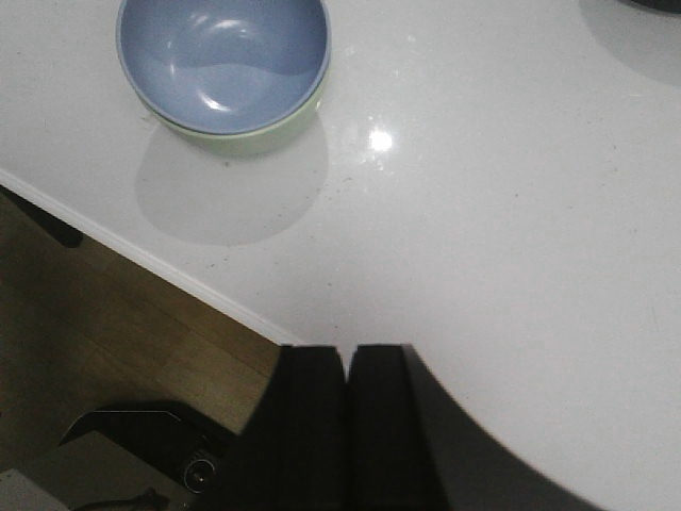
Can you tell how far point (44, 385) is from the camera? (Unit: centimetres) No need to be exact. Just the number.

108

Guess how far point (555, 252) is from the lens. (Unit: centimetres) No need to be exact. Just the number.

35

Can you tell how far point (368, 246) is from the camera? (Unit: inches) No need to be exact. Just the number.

14

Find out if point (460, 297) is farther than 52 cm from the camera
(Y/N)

N.

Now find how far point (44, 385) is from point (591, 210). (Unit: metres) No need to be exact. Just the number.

1.10

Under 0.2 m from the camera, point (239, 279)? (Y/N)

N.

